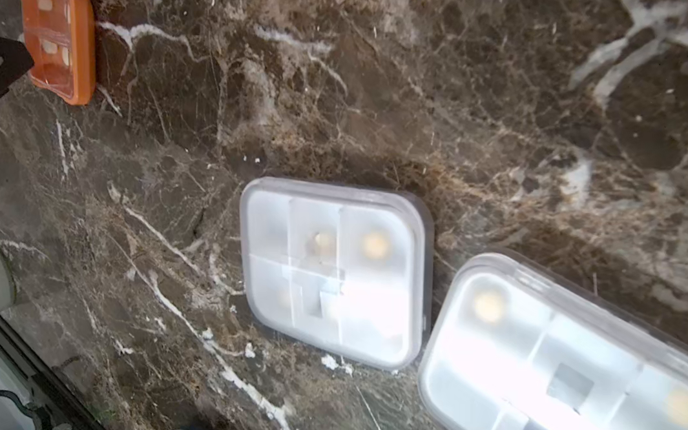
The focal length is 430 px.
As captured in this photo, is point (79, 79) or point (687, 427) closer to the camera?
point (687, 427)

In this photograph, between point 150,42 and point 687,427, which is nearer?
point 687,427

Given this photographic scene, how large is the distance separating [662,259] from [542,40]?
7.7 cm

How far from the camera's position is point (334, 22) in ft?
0.62

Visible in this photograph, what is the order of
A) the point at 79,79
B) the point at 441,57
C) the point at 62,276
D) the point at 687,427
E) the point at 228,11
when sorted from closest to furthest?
the point at 687,427 < the point at 441,57 < the point at 228,11 < the point at 79,79 < the point at 62,276

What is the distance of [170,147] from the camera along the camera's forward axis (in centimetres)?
27.6

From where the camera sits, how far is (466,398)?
15.9 cm

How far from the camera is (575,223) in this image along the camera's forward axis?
0.14 meters

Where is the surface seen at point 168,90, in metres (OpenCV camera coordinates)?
(-0.099, -0.066, 0.265)

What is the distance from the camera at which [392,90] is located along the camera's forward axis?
177 mm

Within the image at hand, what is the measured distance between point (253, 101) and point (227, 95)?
0.063ft

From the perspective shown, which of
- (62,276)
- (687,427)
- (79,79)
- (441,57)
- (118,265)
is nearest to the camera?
(687,427)

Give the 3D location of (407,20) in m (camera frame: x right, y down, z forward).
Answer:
(0.025, -0.069, 0.167)

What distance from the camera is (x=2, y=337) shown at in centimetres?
54.8

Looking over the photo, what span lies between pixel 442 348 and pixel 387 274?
0.113 ft

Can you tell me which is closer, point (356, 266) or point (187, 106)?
point (356, 266)

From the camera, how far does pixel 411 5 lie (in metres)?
0.17

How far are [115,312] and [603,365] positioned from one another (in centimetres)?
35.4

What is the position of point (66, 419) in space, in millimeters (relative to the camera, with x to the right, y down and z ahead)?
(-268, 188, 449)

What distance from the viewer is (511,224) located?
0.514 ft

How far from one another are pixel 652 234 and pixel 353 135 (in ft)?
0.39

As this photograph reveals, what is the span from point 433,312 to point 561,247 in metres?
0.06

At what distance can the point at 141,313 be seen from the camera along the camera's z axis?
0.34 metres
